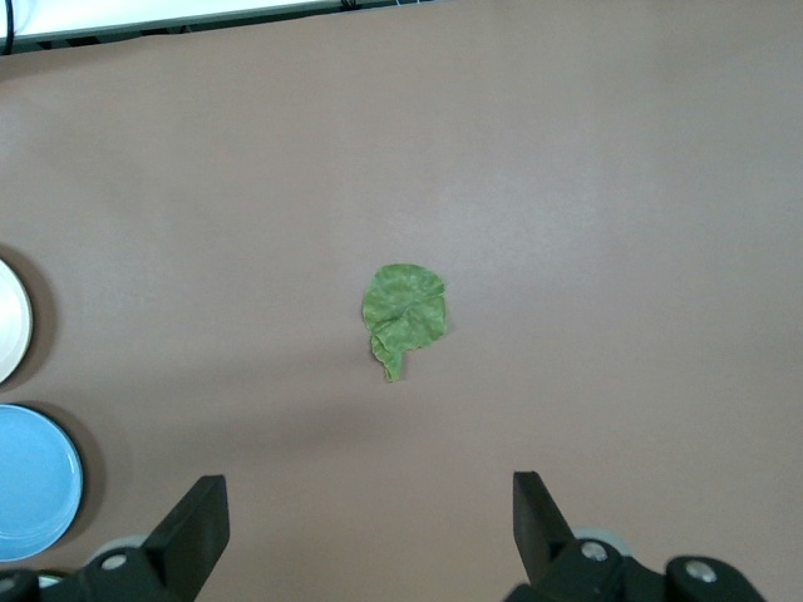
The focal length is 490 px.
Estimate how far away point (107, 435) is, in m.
0.625
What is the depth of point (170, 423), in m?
0.623
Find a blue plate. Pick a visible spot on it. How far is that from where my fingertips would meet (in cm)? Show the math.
Where the fingertips would meet: pixel (372, 479), depth ≈ 16.4 cm
Blue plate: pixel (40, 464), depth ≈ 61.8 cm
Forward = object depth − fingertip depth = 61.8 − 16.4 = 45.4 cm
Right of the fingertips ≈ -45.7 cm
Down from the fingertips ≈ 14.8 cm
Straight-line distance = √(forward² + right² + down²) = √(45.4² + (-45.7)² + 14.8²) = 66.1 cm
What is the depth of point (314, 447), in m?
0.622
